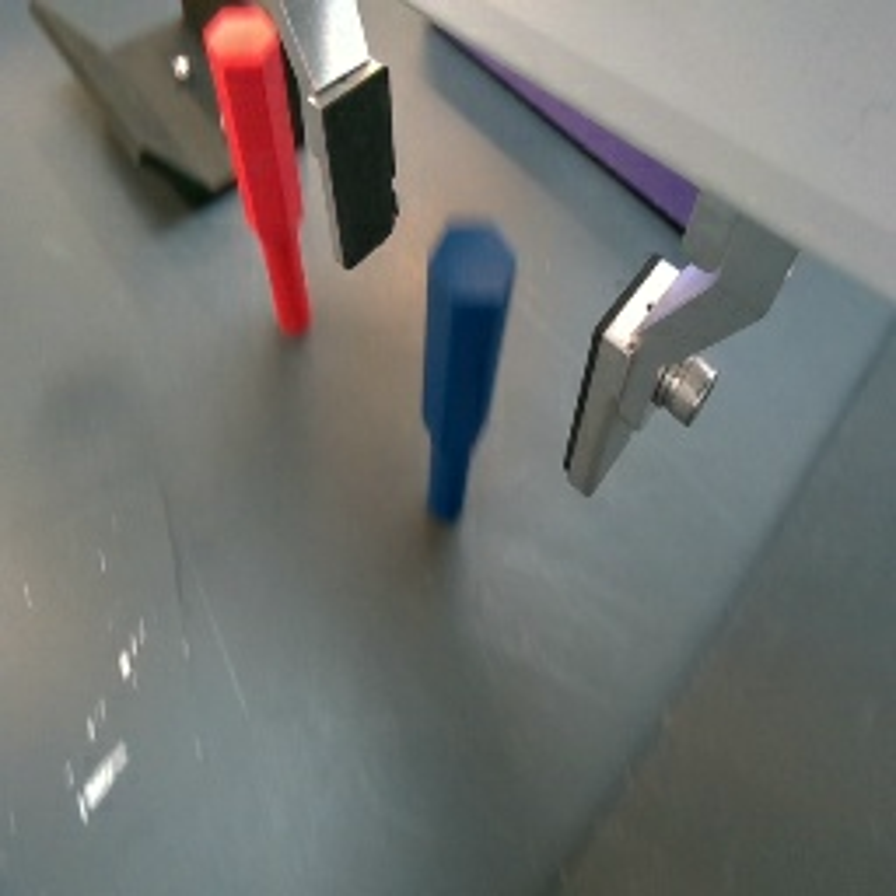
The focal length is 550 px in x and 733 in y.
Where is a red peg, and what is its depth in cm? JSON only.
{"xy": [239, 43], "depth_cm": 16.7}
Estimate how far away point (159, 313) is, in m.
0.252
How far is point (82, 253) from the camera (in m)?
0.264
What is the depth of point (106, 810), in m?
0.171
